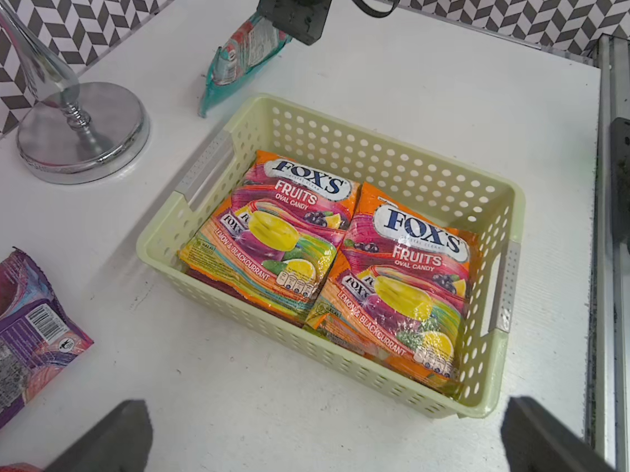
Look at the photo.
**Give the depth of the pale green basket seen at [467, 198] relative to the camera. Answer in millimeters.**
approx. 380 mm

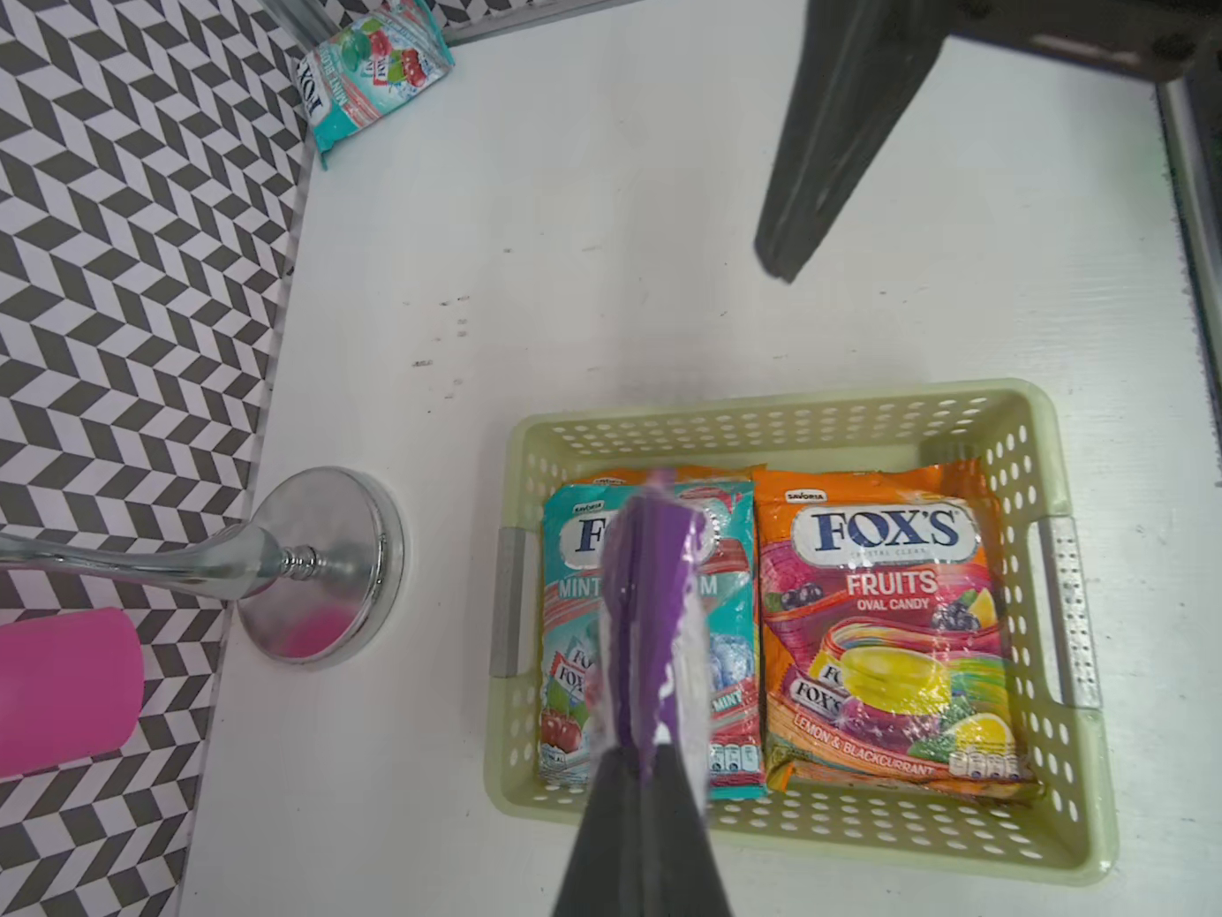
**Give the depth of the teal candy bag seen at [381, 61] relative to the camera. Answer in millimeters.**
approx. 541 mm

